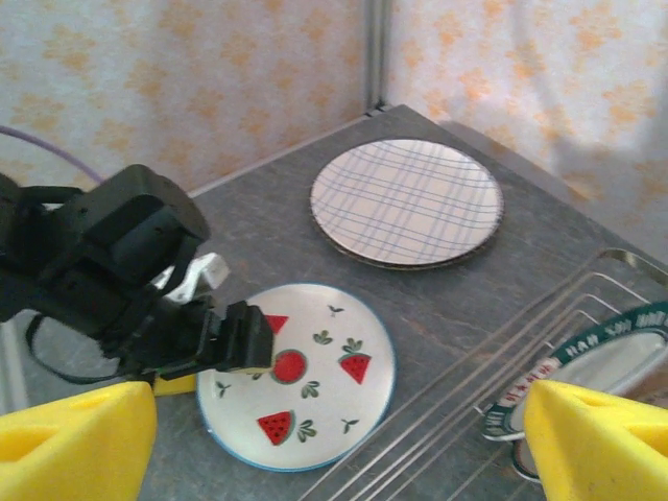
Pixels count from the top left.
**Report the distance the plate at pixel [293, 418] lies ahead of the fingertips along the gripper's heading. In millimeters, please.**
Approx. 217 millimeters.

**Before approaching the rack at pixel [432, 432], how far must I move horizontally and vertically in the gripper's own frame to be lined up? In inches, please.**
Right: 3.6 inches / down: 10.2 inches.

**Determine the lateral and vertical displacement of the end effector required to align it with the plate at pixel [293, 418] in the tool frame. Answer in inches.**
Left: 1.7 inches / down: 9.9 inches.

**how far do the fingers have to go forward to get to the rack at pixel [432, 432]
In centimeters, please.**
Approx. 20.5 centimeters.

